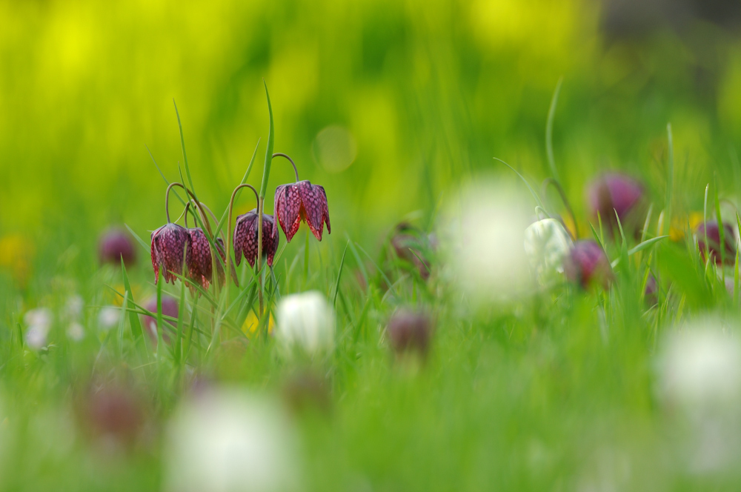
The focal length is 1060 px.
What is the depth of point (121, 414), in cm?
50.9
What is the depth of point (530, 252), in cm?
67.1
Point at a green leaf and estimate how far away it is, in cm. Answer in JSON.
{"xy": [269, 146], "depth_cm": 65.9}
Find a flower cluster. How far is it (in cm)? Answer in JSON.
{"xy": [244, 235], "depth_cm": 68.2}
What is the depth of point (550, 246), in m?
0.666
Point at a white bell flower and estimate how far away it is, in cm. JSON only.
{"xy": [305, 324], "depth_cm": 62.2}
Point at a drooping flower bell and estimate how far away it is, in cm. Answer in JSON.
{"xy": [300, 207], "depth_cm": 66.6}
